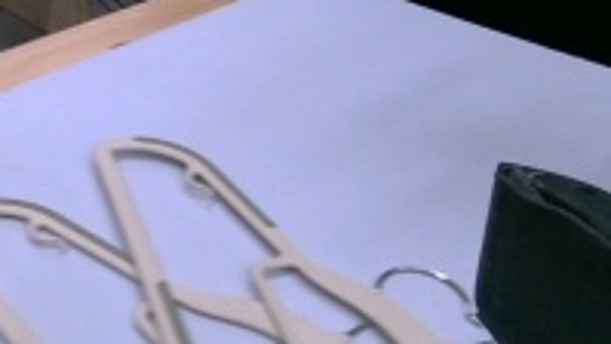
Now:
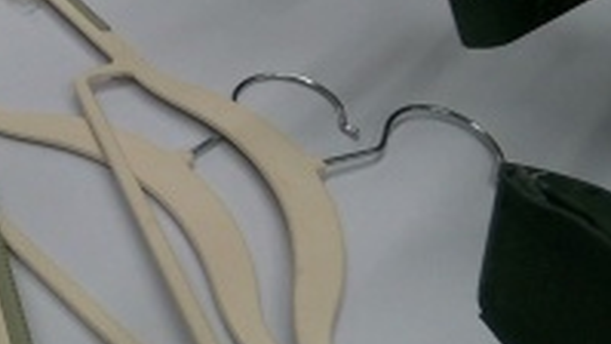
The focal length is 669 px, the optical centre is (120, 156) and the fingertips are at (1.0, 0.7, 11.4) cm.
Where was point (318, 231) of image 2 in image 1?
out of view
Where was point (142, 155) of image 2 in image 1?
[310, 335]
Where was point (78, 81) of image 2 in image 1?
[254, 270]
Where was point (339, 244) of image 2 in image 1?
out of view
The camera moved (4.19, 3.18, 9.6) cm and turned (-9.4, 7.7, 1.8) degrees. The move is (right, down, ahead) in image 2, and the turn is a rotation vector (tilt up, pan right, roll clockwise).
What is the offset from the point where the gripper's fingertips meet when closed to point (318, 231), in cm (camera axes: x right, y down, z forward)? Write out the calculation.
Match in image 1: out of view, so can't triangulate
Estimated depth: about 23.3 cm
Right of the camera = (x - centre x) * depth / focal length = (318 - 120) * 23.3 / 669 = 6.9 cm
Down from the camera = (y - centre y) * depth / focal length = (231 - 156) * 23.3 / 669 = 2.6 cm
From the fingertips = (right, down, depth) - fingertips = (6.9, 2.6, 23.3) - (1.0, 0.7, 11.4) = (5.9, 1.9, 11.9) cm
Is that point where the fingertips would close? no
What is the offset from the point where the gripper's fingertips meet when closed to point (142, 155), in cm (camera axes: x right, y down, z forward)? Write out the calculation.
Match in image 1: (310, 335)
Lens distortion: small
Without the rotation = (310, 335) rotated by (9.4, -7.7, -1.8) degrees = (215, 214)
Disparity in x = 215 - 142 = 73 px
Pixels from centre = 215 - 120 = 95 px
Depth = (focal length * move right - pixels from centre * move ahead) / disparity = (669 * 4.19 - 95 * 9.6) / 73 = (2803.11 - 912) / 73 = 1891.11 / 73 = 25.9 cm
Right of the camera = (x - centre x) * depth / focal length = (142 - 120) * 25.9 / 669 = 0.9 cm
Down from the camera = (y - centre y) * depth / focal length = (155 - 156) * 25.9 / 669 = 0.0 cm
From the fingertips = (right, down, depth) - fingertips = (0.9, 0.0, 25.9) - (1.0, 0.7, 11.4) = (-0.1, -0.7, 14.5) cm
Is that point where the fingertips would close? no
